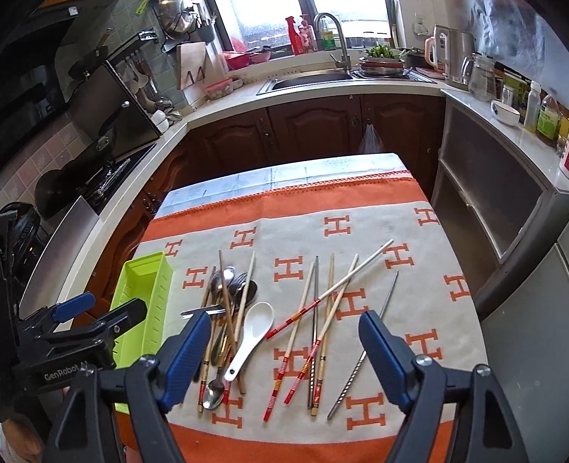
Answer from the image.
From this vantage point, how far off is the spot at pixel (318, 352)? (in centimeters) Estimated at 25.8 cm.
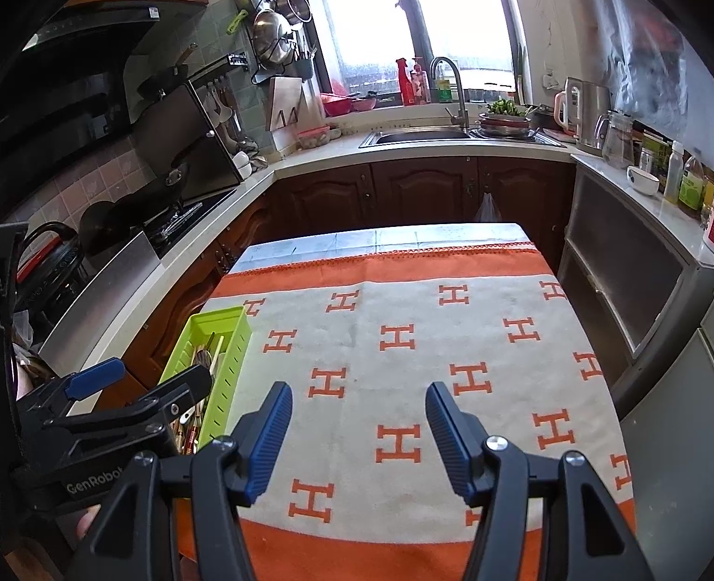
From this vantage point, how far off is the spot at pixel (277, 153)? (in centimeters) Estimated at 106.2 cm.
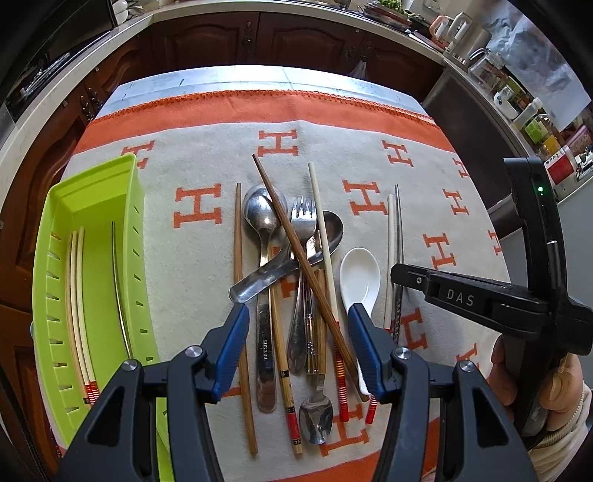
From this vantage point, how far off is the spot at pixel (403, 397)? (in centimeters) Estimated at 5.4 cm.
